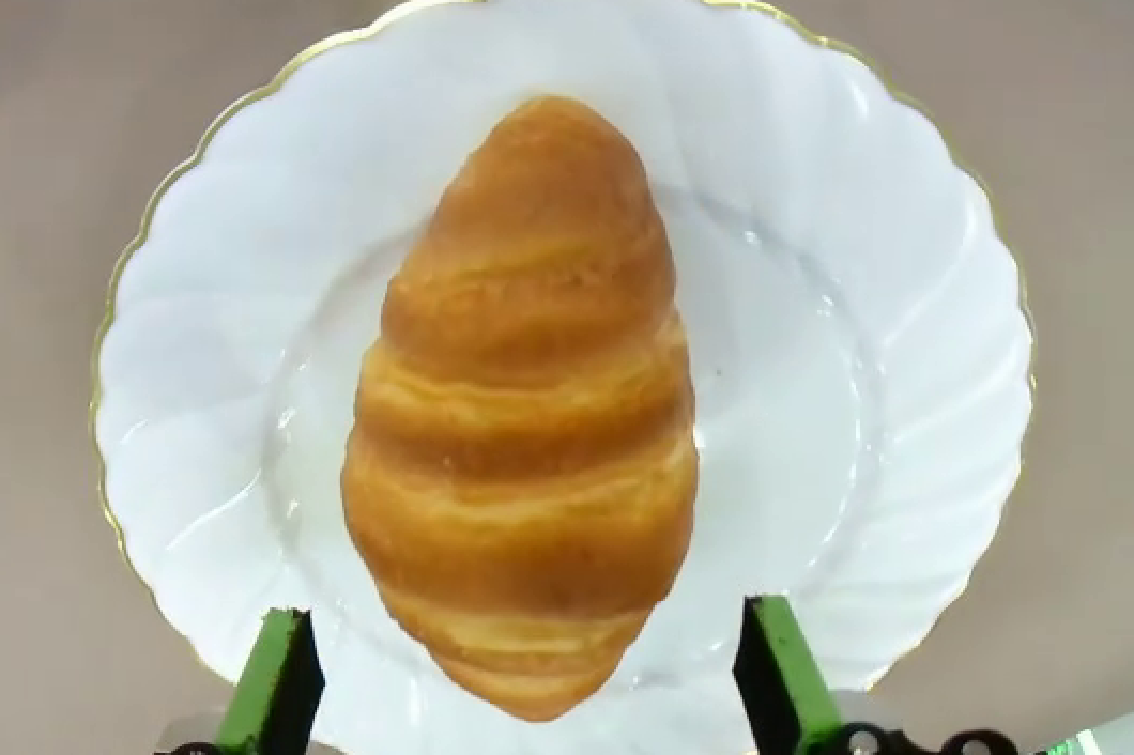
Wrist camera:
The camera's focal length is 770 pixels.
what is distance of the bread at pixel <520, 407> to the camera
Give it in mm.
About 124 mm.
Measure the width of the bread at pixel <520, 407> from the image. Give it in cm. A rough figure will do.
Roughly 6 cm.
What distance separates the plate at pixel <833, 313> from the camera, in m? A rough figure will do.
0.15 m or so.
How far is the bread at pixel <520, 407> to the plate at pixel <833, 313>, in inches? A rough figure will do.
Somewhere around 3 in.
